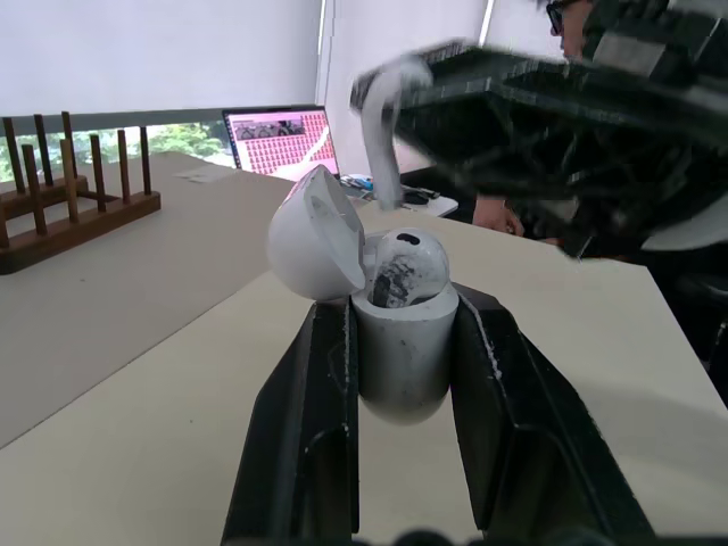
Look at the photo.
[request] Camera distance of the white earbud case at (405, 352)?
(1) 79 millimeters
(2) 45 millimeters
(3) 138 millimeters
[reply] (1) 79 millimeters
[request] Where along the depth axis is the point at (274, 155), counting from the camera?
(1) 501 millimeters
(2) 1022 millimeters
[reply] (2) 1022 millimeters
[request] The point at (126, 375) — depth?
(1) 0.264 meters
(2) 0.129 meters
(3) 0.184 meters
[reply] (1) 0.264 meters
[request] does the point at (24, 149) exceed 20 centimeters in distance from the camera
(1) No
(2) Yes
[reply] (2) Yes
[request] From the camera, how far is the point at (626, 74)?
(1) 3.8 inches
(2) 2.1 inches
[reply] (1) 3.8 inches
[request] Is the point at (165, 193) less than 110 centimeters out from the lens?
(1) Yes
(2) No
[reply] (1) Yes
